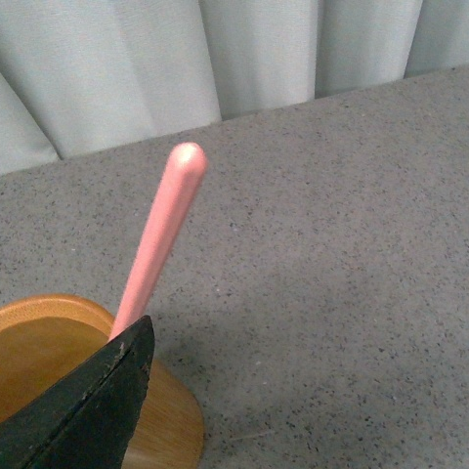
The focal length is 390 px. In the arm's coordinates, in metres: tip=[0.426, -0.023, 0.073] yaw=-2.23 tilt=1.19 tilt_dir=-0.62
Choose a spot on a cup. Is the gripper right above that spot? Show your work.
Cup: at (30, 342)
Where the gripper would land: (309, 449)
Error right in the image ≈ -0.117 m
Error up in the image ≈ 0.021 m
Image right, in the arm's axes = (cos(yaw), sin(yaw)) = (cos(-2.23), sin(-2.23)) = (-0.612, -0.790)
Image up, in the arm's axes = (-sin(yaw), cos(yaw)) = (0.790, -0.612)
Move = error right × image right + error up × image up = -0.117 × (-0.612, -0.790) + 0.021 × (0.790, -0.612) = (0.088, 0.080) m
New position = tip + move = (0.426, -0.023) + (0.088, 0.080) = (0.514, 0.057) m
Length of the move = √(0.088² + 0.080²) = 0.119 m
Lined up (within 0.02 m)? 0.119 ≥ 0.02, so no
